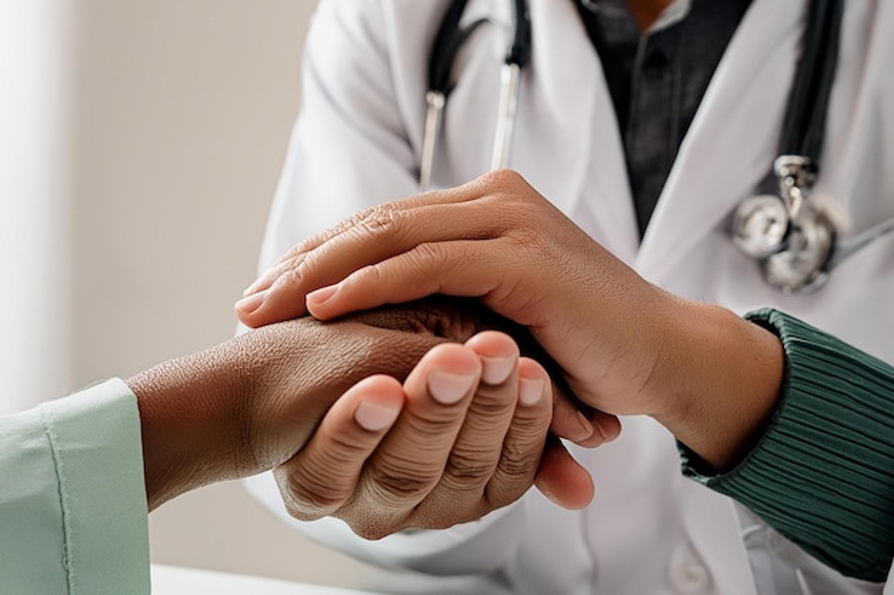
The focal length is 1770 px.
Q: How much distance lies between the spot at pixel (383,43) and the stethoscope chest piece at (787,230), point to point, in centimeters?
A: 26.0 centimeters.
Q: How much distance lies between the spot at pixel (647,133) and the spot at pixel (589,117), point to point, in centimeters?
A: 4.0 centimeters.
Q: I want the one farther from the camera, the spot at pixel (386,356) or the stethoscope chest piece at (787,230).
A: The stethoscope chest piece at (787,230).
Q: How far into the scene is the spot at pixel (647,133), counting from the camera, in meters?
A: 0.914 meters.
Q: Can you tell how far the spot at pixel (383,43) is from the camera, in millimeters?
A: 966 millimeters.
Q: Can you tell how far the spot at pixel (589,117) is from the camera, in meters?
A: 0.892 meters.
